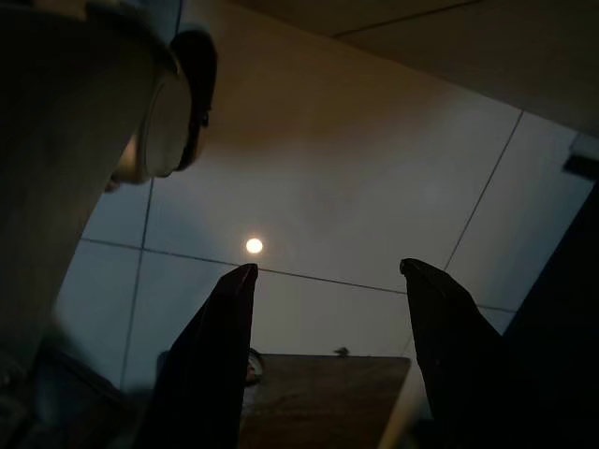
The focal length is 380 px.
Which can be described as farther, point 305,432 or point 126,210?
point 305,432

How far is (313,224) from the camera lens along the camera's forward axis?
0.67 m

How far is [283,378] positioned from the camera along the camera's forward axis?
0.82 m

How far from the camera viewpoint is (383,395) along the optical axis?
89.1 centimetres

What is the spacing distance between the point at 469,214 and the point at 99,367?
2.541 feet

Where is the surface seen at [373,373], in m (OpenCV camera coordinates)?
(0.174, 0.357, 0.858)

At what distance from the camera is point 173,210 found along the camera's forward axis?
62.2 centimetres

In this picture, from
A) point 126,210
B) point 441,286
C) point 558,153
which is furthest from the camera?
point 558,153

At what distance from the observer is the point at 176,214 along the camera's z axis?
62.5 centimetres

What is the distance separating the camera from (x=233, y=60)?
540mm

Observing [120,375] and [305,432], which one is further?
[305,432]

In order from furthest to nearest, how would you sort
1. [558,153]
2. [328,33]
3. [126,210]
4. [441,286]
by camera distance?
[558,153]
[126,210]
[328,33]
[441,286]

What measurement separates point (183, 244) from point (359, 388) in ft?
1.76

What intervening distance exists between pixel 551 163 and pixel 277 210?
53.0cm

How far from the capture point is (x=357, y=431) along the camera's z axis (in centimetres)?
92.9

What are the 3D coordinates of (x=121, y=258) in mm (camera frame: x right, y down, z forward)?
(-302, 70, 642)

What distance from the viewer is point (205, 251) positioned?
2.170 feet

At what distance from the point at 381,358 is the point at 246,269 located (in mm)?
819

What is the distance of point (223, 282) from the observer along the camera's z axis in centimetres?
9.6

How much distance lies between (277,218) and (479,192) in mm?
386

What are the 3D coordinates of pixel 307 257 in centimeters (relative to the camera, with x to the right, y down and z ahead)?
(1.8, 7.4, 70.1)

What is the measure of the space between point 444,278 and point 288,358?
759 millimetres

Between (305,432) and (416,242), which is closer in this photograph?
(416,242)
